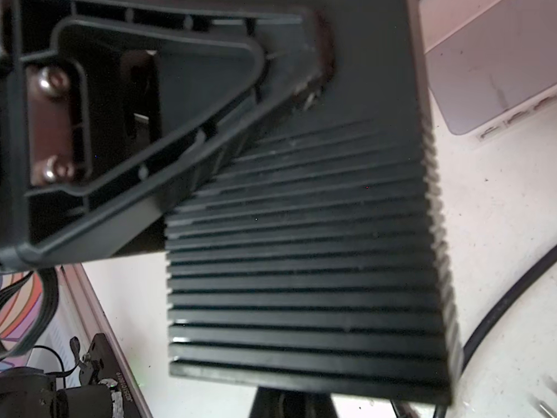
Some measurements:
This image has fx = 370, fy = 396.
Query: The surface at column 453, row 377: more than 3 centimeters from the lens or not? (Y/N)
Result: Y.
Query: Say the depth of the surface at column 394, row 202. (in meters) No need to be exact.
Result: 0.07 meters.
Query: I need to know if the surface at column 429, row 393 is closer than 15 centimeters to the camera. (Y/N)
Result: Y.
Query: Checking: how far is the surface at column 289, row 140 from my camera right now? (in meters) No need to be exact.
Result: 0.08 meters.
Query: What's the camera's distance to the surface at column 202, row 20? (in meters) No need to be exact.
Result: 0.08 meters.
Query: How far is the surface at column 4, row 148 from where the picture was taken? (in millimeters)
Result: 94 millimeters.
